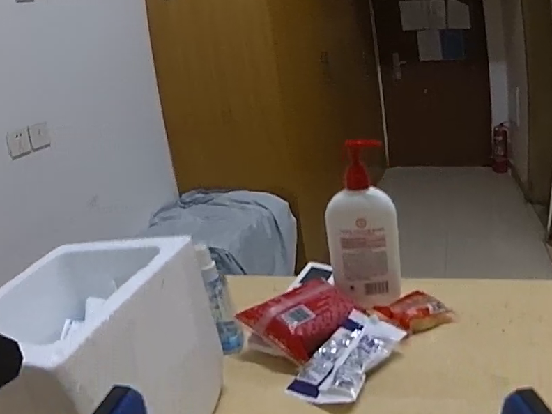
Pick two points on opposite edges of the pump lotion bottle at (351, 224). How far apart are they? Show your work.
Physical size ≈ 8.2 cm
Opposite edges: (325, 228), (397, 219)
Size in pixels = √((397 - 325)² + (228 - 219)²) = 73 px
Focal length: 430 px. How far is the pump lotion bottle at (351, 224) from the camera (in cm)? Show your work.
Distance = focal length × physical size / size in pixels = 430 × 8.2 / 73 = 48.3 cm
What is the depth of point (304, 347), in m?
0.42
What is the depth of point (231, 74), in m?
1.61
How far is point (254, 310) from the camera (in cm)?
44.3
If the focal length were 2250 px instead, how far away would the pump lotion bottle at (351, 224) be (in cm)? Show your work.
Distance = focal length × physical size / size in pixels = 2250 × 8.2 / 73 = 252.7 cm
